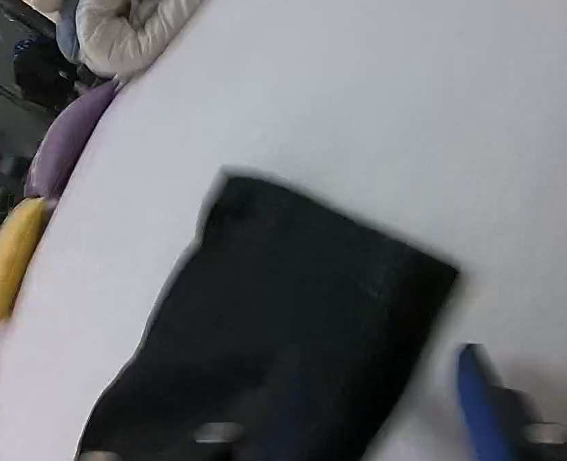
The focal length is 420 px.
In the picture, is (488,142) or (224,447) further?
(488,142)

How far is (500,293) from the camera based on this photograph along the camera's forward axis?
0.140 meters

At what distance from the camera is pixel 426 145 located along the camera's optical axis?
0.657 ft

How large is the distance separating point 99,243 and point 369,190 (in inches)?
16.79

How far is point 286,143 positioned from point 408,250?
146mm

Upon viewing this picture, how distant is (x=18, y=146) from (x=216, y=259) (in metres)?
2.794

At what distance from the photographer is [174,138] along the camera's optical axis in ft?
1.541

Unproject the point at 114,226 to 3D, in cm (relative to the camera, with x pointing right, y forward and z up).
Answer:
(-21.4, 50.2, 0.5)

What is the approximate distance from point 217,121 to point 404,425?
328 mm

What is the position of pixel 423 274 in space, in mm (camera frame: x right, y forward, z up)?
(57, 165, -18)

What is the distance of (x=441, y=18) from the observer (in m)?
0.240

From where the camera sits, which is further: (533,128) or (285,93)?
(285,93)

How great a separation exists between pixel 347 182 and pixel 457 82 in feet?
0.271

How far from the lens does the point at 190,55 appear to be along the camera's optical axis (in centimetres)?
63.6

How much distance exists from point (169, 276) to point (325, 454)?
205 mm

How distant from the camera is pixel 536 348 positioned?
0.120 metres

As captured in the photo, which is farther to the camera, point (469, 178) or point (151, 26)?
point (151, 26)

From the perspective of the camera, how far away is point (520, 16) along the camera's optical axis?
0.632ft

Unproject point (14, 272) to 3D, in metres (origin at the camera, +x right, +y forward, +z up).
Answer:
(-0.759, 0.994, -0.107)

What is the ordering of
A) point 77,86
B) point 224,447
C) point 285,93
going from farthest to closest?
point 77,86, point 285,93, point 224,447

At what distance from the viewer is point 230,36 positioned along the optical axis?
525 millimetres

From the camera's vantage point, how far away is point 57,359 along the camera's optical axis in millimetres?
490

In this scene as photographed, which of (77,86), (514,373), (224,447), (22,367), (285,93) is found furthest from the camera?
(77,86)
